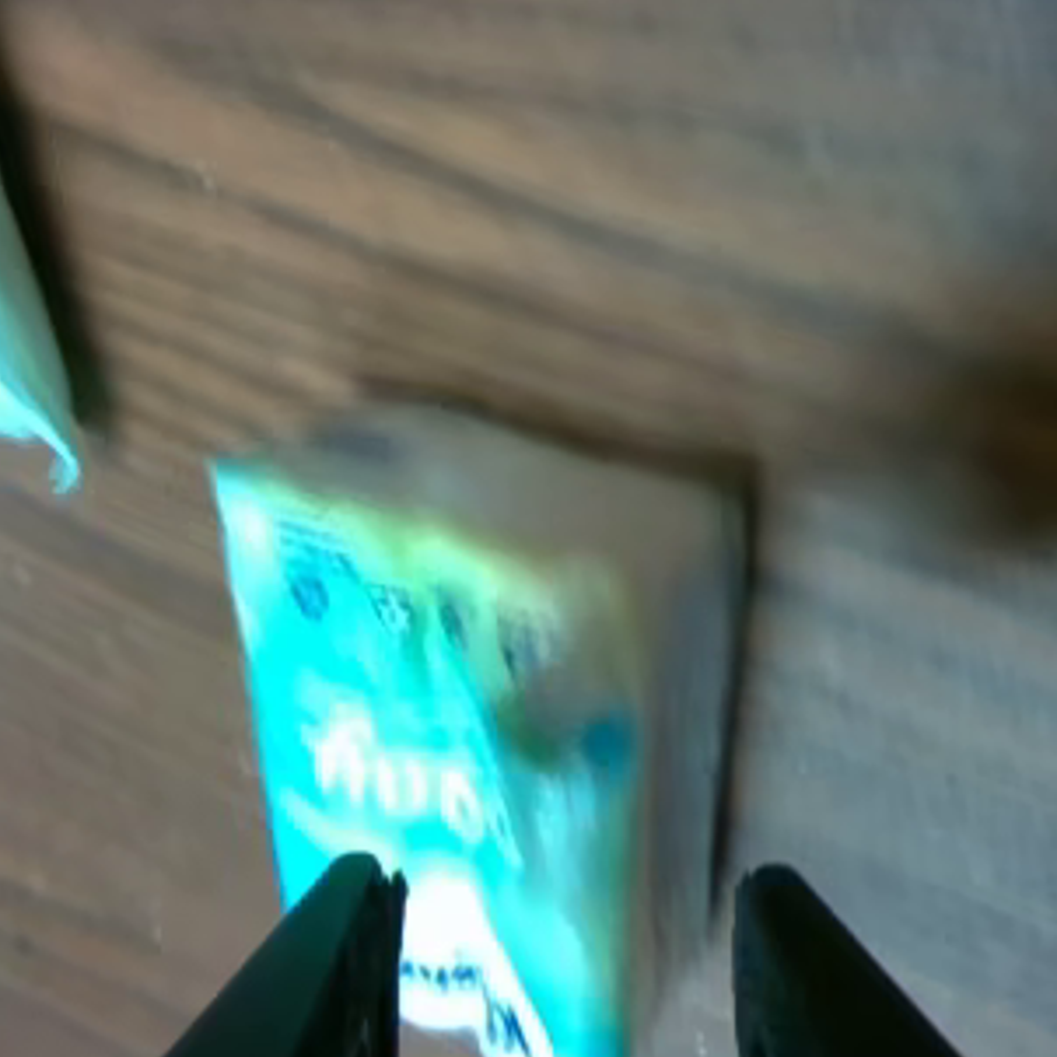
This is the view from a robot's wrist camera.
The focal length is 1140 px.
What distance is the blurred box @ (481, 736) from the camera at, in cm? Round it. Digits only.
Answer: 11
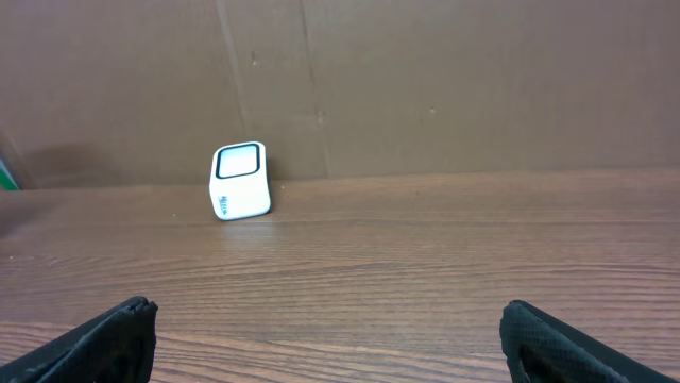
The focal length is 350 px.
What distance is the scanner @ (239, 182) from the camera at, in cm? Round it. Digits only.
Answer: 54
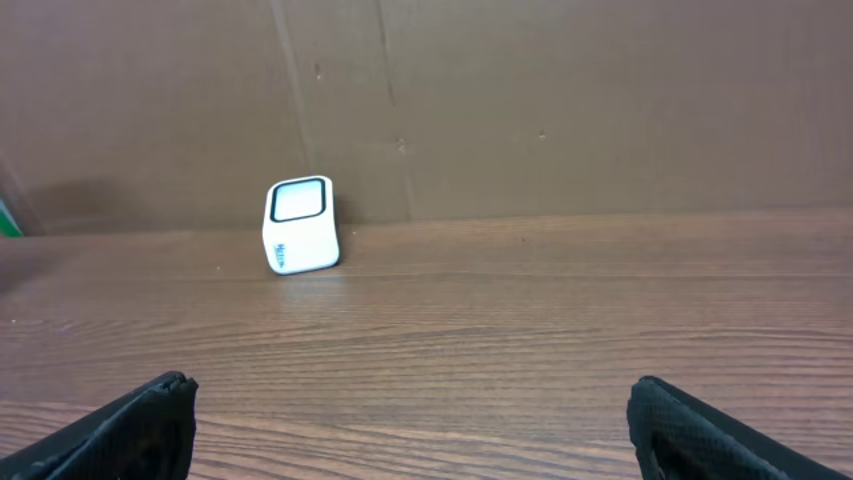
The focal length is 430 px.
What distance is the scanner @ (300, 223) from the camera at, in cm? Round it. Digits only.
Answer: 54
